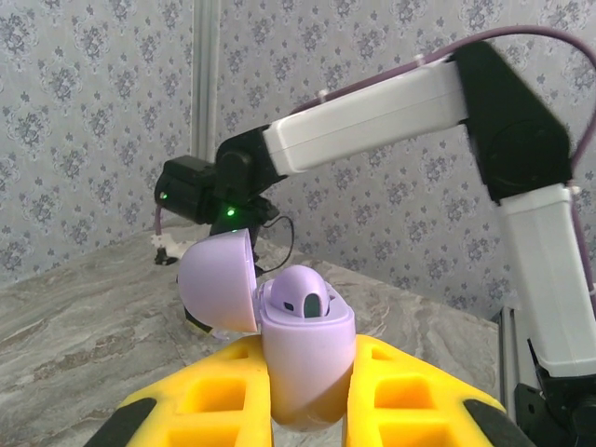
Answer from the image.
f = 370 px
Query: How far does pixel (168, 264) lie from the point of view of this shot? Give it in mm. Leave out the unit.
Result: 479
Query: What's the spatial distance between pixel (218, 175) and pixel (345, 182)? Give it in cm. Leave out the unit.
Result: 43.5
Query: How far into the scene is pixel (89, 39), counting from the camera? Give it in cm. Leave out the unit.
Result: 59.0
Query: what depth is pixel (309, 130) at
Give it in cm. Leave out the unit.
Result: 35.1
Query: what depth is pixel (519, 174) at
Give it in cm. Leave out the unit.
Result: 29.2
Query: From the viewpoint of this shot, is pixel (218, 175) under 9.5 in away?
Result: no
